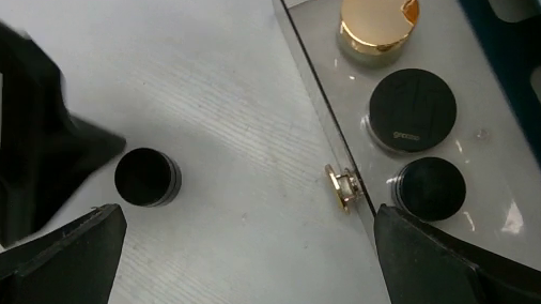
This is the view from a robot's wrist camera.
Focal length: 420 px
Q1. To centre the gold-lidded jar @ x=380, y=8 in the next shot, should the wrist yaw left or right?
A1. right

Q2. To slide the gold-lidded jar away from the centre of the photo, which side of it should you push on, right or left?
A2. left

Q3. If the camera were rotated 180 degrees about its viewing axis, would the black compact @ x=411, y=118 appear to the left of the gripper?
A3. yes

